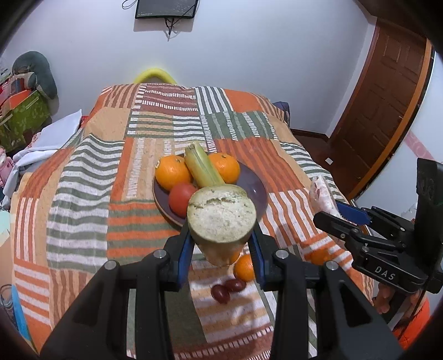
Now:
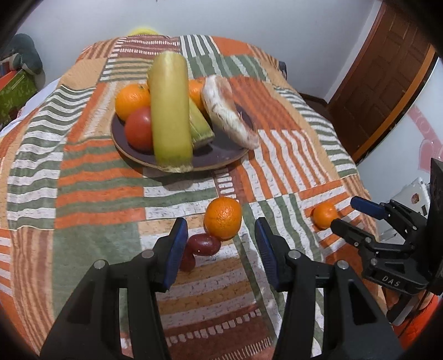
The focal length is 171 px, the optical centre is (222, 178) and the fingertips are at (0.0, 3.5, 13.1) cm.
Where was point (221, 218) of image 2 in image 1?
[247, 269]
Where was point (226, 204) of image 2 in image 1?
[249, 259]
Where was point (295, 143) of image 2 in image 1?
[298, 201]
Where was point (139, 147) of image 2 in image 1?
[182, 214]
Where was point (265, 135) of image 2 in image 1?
[274, 197]
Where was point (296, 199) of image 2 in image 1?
[298, 248]
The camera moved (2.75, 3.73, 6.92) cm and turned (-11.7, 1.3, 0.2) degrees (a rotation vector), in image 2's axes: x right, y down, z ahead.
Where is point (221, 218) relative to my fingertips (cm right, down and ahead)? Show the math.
Same point in image 1: (247, 269)
Lens distortion: too large to triangulate
Depth by eye ≈ 13.5 cm
Right of the camera = (x − centre x) × depth ÷ focal length = (221 − 222) × 13.5 ÷ 171 = -0.1 cm
Down from the camera = (y − centre y) × depth ÷ focal length = (218 − 178) × 13.5 ÷ 171 = 3.2 cm
Offset = (right, down, depth) − fingertips = (-0.1, 3.2, 13.5) − (0.0, 3.5, 13.1) = (-0.1, -0.3, 0.4) cm
Between the fingers? yes
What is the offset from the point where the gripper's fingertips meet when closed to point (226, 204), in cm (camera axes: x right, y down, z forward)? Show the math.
Same point in image 1: (249, 259)
Lens distortion: too large to triangulate
Depth by eye ≈ 14.2 cm
Right of the camera = (x − centre x) × depth ÷ focal length = (226 − 222) × 14.2 ÷ 171 = 0.3 cm
Down from the camera = (y − centre y) × depth ÷ focal length = (204 − 178) × 14.2 ÷ 171 = 2.2 cm
Offset = (right, down, depth) − fingertips = (0.3, 2.2, 14.2) − (0.0, 3.5, 13.1) = (0.3, -1.3, 1.1) cm
Between the fingers? maybe
